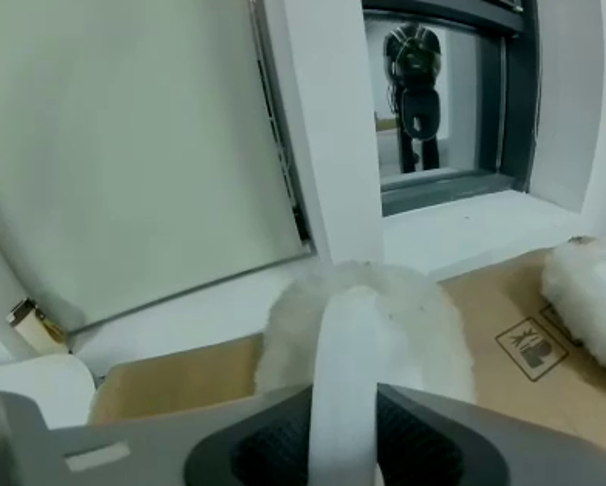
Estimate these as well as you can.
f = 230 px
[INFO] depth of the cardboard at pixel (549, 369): 10.3 cm.
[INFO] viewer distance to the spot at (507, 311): 16.3 cm.
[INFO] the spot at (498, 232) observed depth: 48.7 cm.
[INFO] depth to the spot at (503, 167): 73.3 cm.
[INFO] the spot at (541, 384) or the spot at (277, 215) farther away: The spot at (277, 215).
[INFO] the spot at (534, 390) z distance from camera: 9.8 cm.
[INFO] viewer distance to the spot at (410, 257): 47.7 cm.
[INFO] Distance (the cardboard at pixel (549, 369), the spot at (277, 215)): 51.3 cm.
